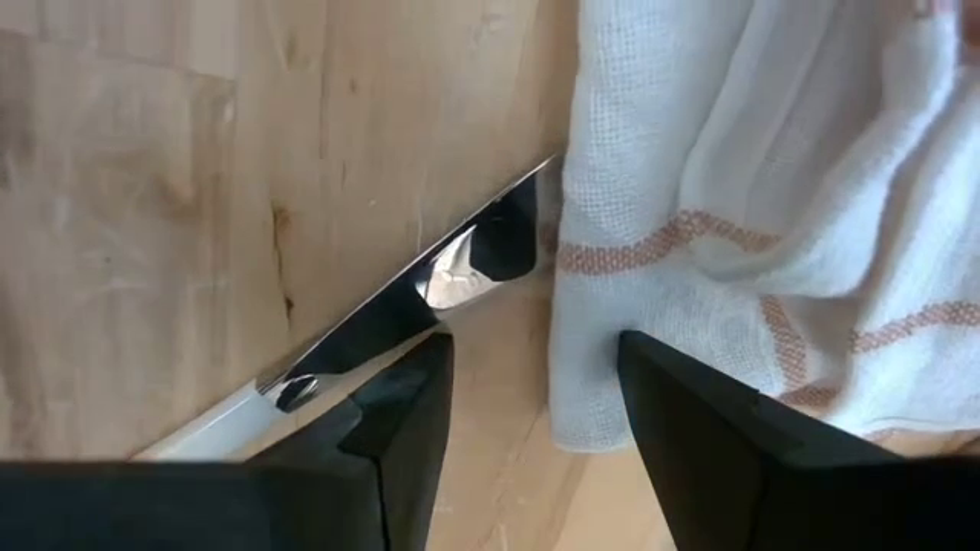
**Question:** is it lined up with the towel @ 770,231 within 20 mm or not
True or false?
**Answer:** False.

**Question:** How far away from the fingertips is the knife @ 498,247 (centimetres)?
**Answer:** That's about 3 cm.

